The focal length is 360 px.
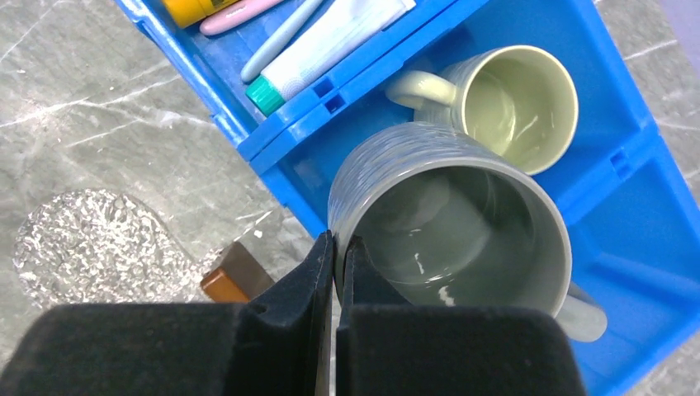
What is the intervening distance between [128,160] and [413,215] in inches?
9.43

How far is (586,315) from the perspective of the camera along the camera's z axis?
17.5 cm

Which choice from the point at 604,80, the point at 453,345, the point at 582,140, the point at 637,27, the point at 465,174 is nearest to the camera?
the point at 453,345

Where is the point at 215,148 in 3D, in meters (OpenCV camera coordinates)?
(-0.119, -0.040, 0.302)

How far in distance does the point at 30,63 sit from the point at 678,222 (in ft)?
1.677

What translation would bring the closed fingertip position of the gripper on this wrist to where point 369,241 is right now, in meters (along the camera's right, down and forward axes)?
(0.013, 0.006, 0.046)

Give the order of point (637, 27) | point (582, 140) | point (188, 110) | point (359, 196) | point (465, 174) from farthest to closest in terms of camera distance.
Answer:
point (637, 27)
point (188, 110)
point (582, 140)
point (465, 174)
point (359, 196)

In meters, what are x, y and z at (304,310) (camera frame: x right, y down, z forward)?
(-0.010, 0.023, 0.071)

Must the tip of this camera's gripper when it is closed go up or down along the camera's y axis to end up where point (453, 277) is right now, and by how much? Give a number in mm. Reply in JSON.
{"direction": "down", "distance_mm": 25}

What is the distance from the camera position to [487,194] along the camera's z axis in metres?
0.183

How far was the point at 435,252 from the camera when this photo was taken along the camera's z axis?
0.199 m

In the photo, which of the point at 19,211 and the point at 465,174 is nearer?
the point at 465,174

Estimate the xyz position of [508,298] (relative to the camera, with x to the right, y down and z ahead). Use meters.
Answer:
(0.070, 0.047, 0.165)

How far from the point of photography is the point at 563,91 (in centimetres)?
25.7

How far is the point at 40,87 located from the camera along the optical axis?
27.4cm

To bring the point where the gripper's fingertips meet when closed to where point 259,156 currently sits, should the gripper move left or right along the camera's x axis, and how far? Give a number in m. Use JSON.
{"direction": "left", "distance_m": 0.058}

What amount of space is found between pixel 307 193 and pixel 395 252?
0.116m

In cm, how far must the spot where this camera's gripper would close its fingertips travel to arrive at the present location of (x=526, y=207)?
8.0

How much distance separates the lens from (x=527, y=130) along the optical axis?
0.308 m

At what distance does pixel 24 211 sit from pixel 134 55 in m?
0.152

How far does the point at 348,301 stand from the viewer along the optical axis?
3.15 inches

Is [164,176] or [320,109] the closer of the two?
[320,109]

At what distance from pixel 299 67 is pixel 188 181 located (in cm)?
13.4

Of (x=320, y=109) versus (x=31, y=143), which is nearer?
(x=320, y=109)

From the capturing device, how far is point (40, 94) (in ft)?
0.901

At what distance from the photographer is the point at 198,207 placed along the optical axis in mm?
305

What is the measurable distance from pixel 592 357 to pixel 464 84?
0.807 feet
